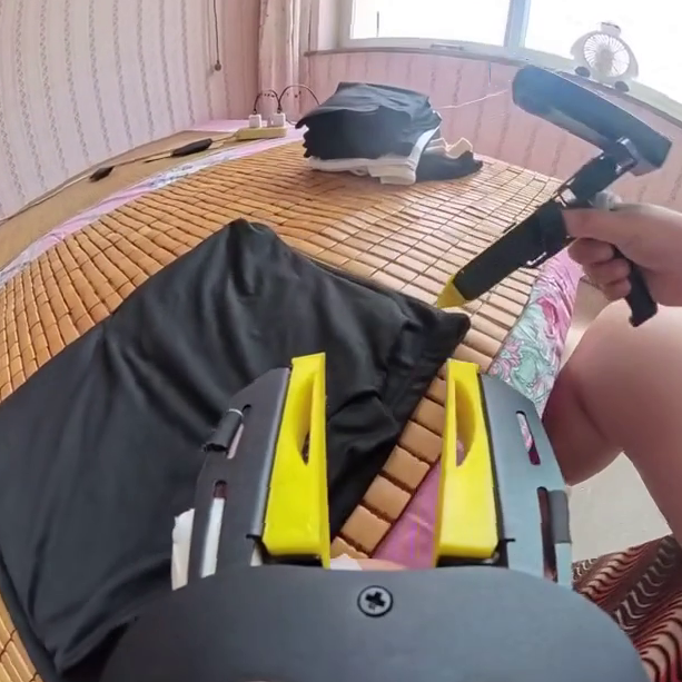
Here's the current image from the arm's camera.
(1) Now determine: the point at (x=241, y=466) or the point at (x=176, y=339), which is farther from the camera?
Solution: the point at (x=176, y=339)
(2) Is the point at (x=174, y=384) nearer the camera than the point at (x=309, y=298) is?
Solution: yep
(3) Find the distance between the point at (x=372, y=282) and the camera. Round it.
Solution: 34 cm
